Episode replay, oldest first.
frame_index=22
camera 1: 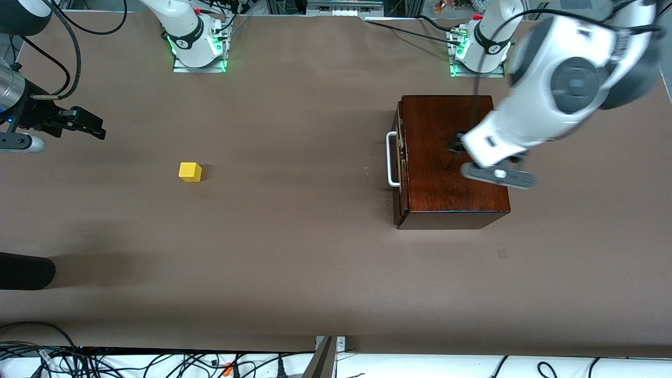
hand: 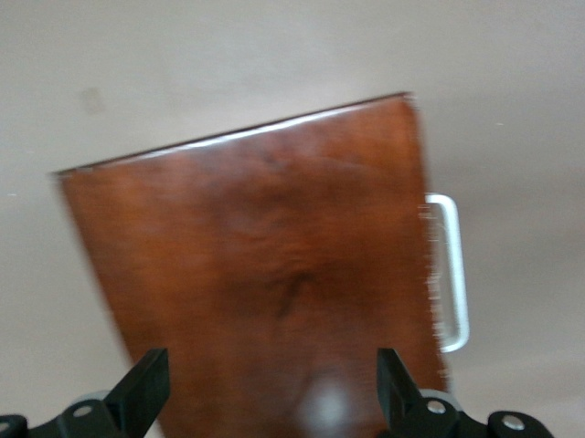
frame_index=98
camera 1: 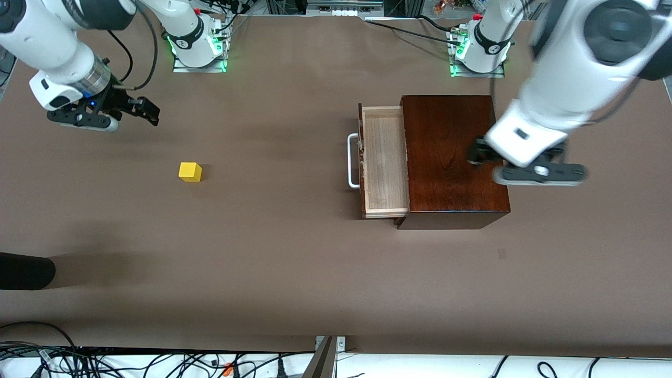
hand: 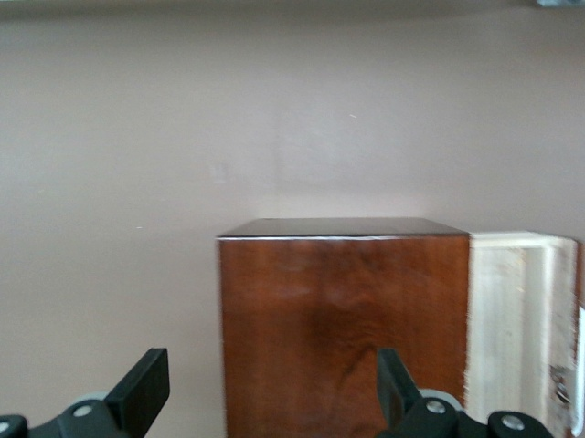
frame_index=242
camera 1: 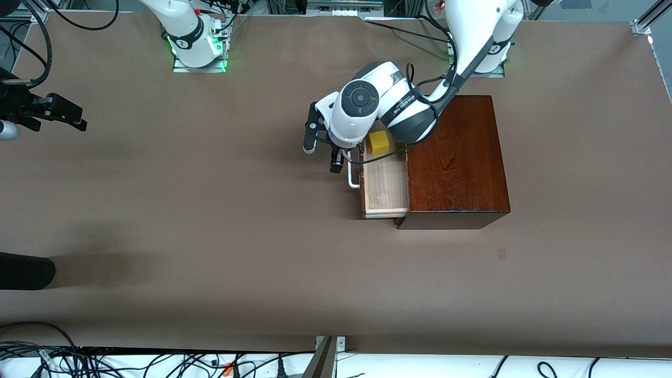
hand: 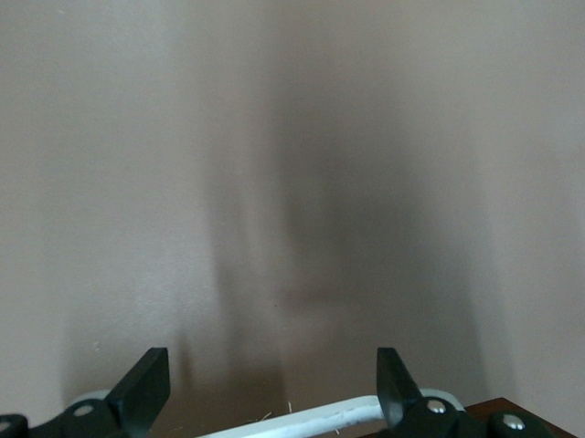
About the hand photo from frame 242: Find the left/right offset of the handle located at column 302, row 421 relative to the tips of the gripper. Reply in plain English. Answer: Something like 14 millimetres right.
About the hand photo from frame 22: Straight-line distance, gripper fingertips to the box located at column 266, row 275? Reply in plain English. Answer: It's 113 millimetres.
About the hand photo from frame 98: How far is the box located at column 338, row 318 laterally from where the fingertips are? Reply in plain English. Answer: 55 millimetres right to line up with the box located at column 338, row 318.
